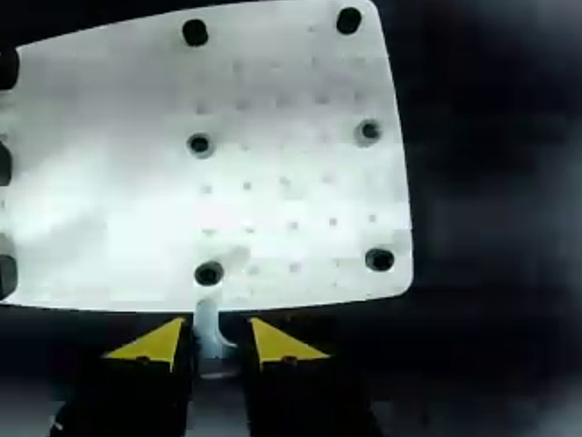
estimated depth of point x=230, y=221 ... 179 millimeters
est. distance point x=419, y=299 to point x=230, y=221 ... 107 millimeters
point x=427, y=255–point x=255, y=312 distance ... 93 millimeters
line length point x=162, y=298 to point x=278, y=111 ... 108 millimeters
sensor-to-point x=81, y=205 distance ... 174 millimeters
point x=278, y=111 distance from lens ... 181 millimeters
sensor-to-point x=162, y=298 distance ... 177 millimeters
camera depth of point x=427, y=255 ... 192 millimeters
